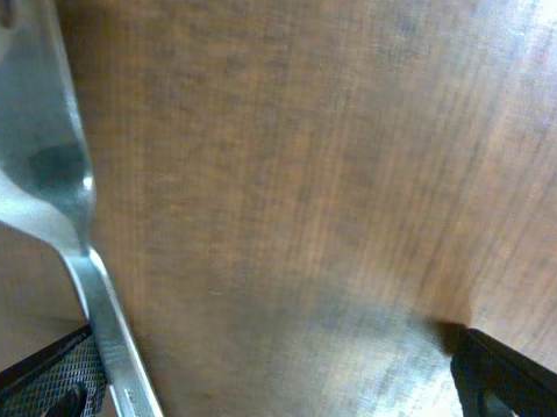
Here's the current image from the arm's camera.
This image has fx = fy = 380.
- estimated depth of the point at x=19, y=223: 81 mm
- straight-line distance the point at x=401, y=114 to the point at x=94, y=254: 73 mm
- the point at x=287, y=359 to the point at x=311, y=252 straight line: 34 mm
- depth at the point at x=76, y=280: 89 mm
- d(the point at x=19, y=223, the point at x=365, y=181): 75 mm
